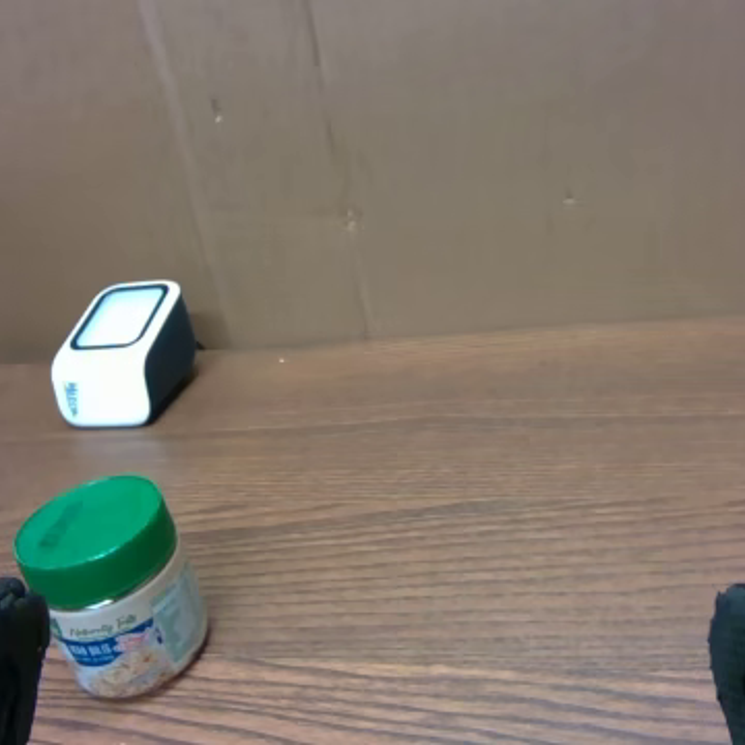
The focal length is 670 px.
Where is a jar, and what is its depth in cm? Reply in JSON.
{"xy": [100, 557], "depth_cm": 27.8}
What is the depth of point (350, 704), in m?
0.29
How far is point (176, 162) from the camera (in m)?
0.62
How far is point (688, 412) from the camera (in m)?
0.46
